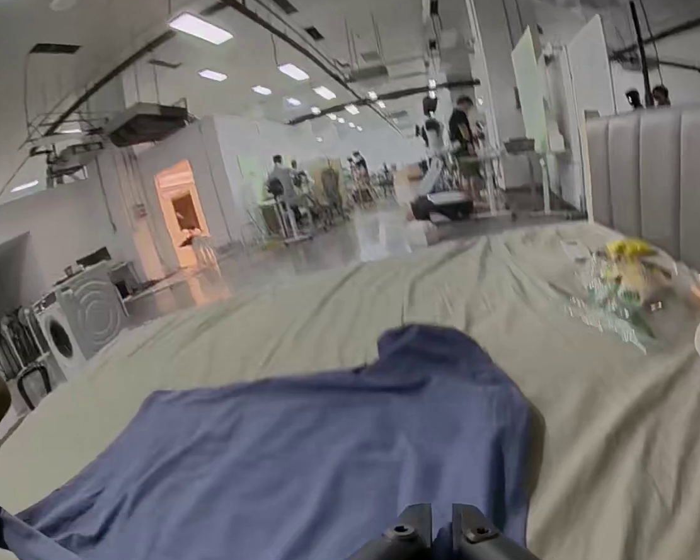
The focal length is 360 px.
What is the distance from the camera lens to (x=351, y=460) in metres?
0.338

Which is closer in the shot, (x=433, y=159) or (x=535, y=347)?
(x=535, y=347)

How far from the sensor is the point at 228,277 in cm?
461.6

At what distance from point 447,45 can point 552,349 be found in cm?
676.9

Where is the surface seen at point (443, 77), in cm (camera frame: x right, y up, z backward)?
(140.1, 366.0, -566.1)

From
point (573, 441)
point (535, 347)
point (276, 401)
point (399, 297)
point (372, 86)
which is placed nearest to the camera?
point (573, 441)

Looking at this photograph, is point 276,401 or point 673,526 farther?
point 276,401

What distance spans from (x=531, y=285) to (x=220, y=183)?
6.460 meters

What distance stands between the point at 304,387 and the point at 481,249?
63.0 cm

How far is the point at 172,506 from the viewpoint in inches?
13.42

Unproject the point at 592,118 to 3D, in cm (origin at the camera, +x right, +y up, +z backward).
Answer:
(67.1, 53.2, -84.6)

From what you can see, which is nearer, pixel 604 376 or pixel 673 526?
pixel 673 526

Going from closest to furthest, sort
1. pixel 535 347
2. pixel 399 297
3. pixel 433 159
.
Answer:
pixel 535 347
pixel 399 297
pixel 433 159

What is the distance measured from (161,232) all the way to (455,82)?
5.848 metres

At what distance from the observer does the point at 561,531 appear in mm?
182

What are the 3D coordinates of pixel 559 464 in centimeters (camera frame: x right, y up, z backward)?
(17.8, -15.7, -24.1)

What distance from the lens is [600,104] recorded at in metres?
2.063

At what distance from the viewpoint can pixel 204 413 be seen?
0.520m

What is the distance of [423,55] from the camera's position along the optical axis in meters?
5.851

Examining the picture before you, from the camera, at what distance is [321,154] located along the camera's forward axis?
6.325 meters

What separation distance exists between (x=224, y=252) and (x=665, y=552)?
266.73 inches

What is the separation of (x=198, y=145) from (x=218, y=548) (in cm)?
692.5

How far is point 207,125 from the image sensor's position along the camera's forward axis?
595.5cm
